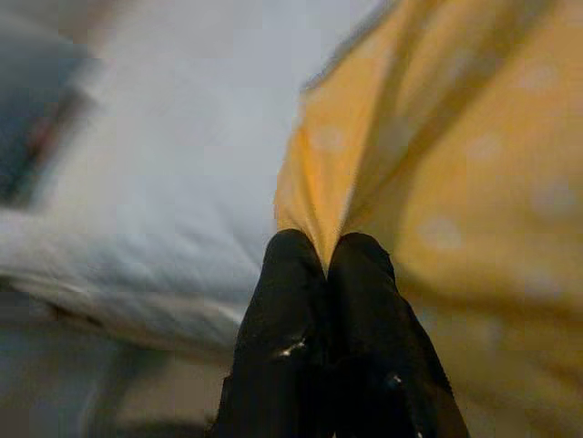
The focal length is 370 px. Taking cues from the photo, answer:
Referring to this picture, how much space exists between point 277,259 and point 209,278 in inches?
9.57

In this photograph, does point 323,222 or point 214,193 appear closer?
point 323,222

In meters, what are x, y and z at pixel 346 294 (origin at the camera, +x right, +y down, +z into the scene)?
(0.011, 0.015, 0.070)

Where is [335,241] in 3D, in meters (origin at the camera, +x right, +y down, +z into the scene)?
(0.010, 0.006, 0.087)

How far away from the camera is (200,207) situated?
0.309 meters

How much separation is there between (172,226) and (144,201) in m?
0.060

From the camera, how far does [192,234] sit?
0.312m

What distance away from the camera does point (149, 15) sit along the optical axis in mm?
770

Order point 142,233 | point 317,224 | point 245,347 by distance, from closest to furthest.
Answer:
1. point 245,347
2. point 317,224
3. point 142,233

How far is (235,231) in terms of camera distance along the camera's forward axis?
28.1cm

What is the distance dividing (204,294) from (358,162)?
0.863 feet

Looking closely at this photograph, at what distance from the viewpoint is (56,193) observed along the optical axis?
19.72 inches

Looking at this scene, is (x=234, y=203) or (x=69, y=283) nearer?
(x=234, y=203)

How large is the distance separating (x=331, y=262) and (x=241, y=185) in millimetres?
209

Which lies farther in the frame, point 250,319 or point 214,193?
point 214,193

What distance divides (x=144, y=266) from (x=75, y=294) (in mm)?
207

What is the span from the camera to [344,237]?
0.285ft

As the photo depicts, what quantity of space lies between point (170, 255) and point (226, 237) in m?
0.075

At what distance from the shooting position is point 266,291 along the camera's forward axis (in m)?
0.070

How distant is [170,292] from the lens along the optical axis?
36.3 cm

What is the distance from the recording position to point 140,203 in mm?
370

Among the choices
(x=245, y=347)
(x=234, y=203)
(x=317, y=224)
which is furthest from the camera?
(x=234, y=203)

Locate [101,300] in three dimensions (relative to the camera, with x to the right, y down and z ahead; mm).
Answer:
(-251, 113, 486)
